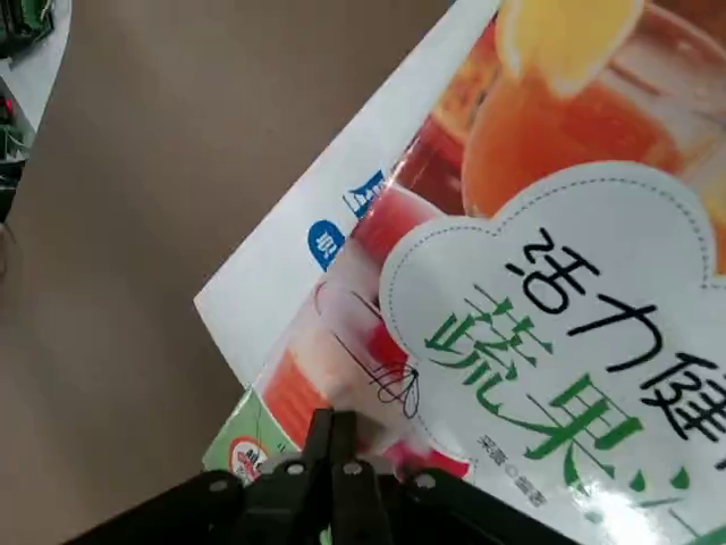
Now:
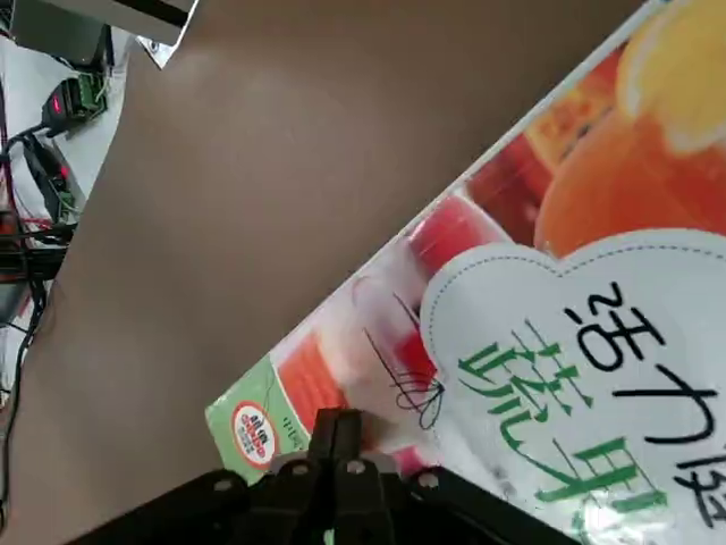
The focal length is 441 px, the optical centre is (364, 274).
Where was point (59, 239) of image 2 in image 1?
[7, 178]
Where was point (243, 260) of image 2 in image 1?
[207, 177]
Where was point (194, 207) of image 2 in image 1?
[153, 125]
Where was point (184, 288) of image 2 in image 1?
[144, 215]
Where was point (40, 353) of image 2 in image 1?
out of view
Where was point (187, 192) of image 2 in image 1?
[146, 110]
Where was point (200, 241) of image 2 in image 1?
[160, 161]
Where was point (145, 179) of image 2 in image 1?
[100, 101]
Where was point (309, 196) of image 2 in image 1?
[275, 100]
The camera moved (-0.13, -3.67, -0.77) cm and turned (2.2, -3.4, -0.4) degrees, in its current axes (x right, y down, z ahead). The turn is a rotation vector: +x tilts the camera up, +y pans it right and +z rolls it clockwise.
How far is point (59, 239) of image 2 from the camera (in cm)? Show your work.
Same point in image 1: (7, 178)
Lens distortion: small
Corrected for the turn = (7, 178) rotated by (-2.2, 3.4, 0.4) degrees = (51, 197)
Shift in y = 197 - 239 = -42 px
Pixels from centre = 197 - 274 = -77 px
Depth = (focal length × move down - pixels from centre × move ahead) / shift = (441 × (-3.67) - (-77) × (-0.77)) / (-42) = (-1618.47 - 59.29) / (-42) = -1677.76 / (-42) = 39.9 cm
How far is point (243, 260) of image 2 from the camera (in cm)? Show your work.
Same point in image 1: (207, 177)
Lens distortion: small
Corrected for the turn = (207, 177) rotated by (-2.2, 3.4, 0.4) degrees = (238, 195)
Shift in y = 195 - 260 = -65 px
Pixels from centre = 195 - 274 = -79 px
Depth = (focal length × move down - pixels from centre × move ahead) / shift = (441 × (-3.67) - (-79) × (-0.77)) / (-65) = (-1618.47 - 60.83) / (-65) = -1679.3 / (-65) = 25.8 cm
